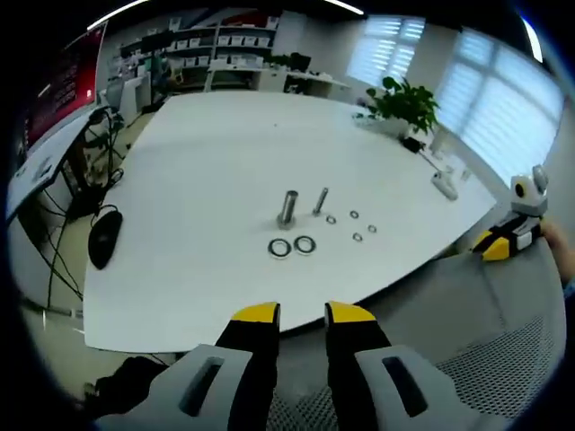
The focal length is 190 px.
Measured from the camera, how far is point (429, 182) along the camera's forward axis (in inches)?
24.38

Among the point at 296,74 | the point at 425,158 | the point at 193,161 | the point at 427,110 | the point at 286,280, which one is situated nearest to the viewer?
the point at 286,280

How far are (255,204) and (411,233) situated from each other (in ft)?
1.138

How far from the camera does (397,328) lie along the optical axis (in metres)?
0.235

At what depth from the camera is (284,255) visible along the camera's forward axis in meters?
0.287

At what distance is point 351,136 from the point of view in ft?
2.279

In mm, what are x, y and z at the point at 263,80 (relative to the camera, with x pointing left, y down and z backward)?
(554, -2210, -2429)

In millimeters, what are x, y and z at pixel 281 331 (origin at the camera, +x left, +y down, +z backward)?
(21, 144, -212)

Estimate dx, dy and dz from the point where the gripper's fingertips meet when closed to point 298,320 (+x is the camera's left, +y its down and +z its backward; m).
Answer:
(-0.003, 0.083, -0.102)

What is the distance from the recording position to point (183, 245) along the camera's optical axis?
0.839ft

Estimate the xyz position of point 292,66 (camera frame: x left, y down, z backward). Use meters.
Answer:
(0.119, -3.051, -2.941)

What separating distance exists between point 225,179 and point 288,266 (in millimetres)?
226

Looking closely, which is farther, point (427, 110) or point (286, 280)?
point (427, 110)

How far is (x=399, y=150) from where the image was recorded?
29.98 inches

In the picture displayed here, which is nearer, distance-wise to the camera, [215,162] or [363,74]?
[215,162]

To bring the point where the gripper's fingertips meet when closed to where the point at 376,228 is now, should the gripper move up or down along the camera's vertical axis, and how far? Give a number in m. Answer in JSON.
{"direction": "up", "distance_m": 0.030}

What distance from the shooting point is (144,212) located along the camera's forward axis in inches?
10.68

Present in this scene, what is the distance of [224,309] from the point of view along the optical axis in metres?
0.213

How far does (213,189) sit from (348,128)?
2.182 feet

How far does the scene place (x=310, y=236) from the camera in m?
0.321

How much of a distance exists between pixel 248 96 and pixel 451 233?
3.565 ft

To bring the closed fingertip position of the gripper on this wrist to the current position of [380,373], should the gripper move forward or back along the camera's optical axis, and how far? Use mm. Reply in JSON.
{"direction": "back", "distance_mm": 79}

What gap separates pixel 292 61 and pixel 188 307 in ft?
13.815

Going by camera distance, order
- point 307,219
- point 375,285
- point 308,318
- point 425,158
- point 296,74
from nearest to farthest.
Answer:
point 308,318 → point 375,285 → point 307,219 → point 425,158 → point 296,74

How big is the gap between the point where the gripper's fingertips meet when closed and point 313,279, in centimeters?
15.2
